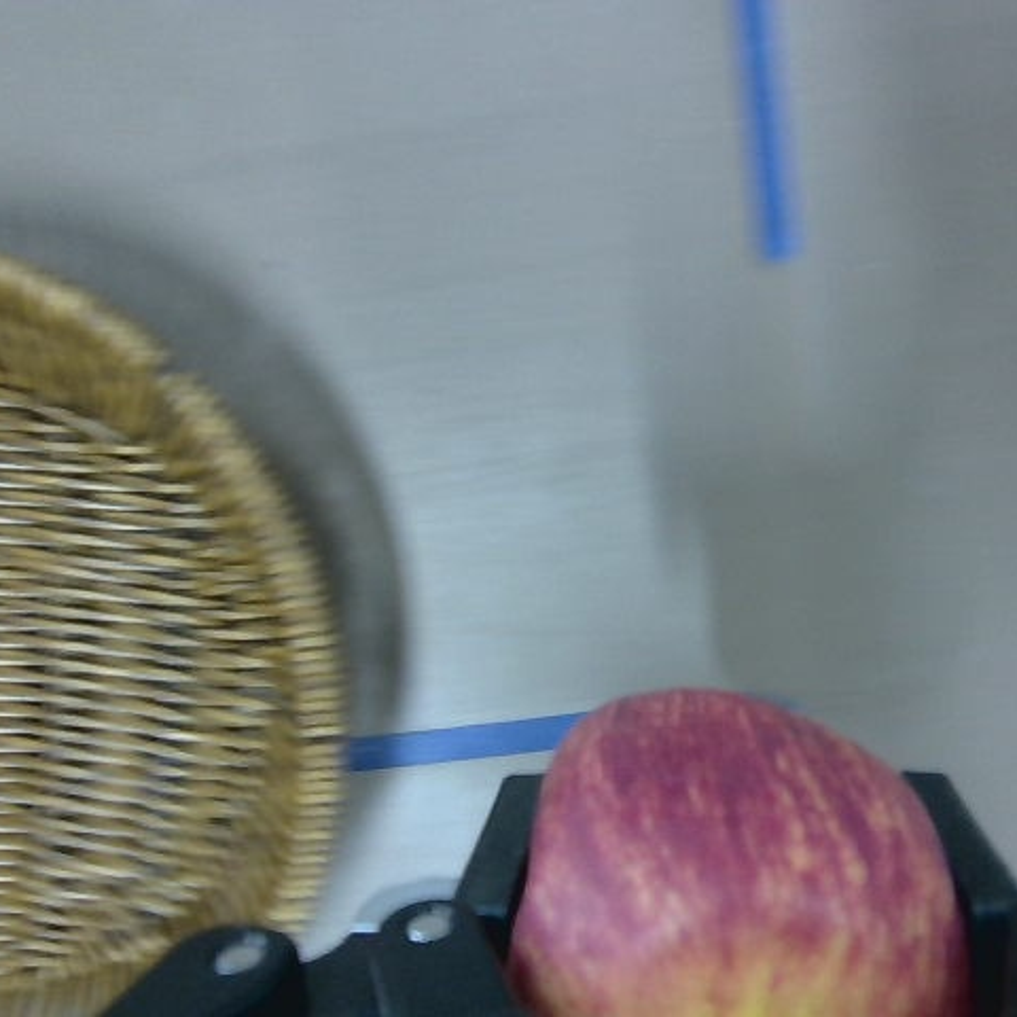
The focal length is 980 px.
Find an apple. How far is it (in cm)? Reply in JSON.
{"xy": [732, 863], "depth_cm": 10.4}
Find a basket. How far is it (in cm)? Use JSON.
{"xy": [143, 676], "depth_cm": 27.8}
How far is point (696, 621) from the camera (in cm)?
27.0
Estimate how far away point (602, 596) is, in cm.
27.1
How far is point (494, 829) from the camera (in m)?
0.137
